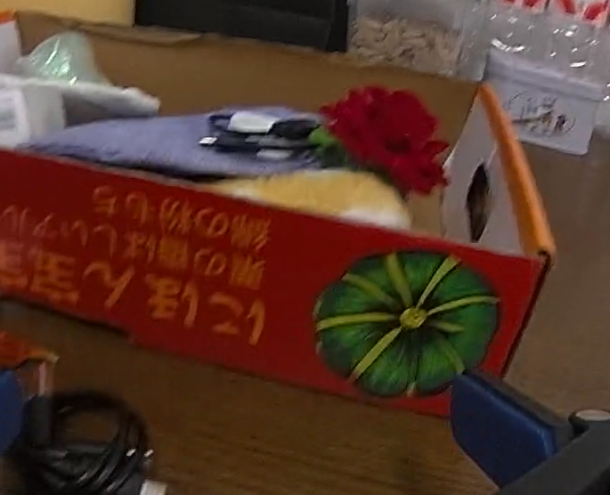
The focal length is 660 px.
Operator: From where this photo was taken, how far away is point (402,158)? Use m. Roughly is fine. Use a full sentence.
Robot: Seen from the camera, point (402,158) lies at a depth of 0.26m.
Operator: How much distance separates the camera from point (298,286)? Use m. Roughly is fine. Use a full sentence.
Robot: Measured from the camera, point (298,286) is 0.21m away.
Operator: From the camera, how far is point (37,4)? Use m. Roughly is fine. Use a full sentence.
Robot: The depth of point (37,4) is 0.48m.
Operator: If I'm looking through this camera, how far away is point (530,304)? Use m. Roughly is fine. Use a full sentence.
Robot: The depth of point (530,304) is 0.20m.
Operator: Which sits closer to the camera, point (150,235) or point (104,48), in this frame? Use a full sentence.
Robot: Between point (150,235) and point (104,48), the one closer to the camera is point (150,235).
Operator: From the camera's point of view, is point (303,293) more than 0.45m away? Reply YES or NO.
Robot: NO
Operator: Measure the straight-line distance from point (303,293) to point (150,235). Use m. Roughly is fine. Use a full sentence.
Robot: The actual distance between point (303,293) and point (150,235) is close to 0.05m.
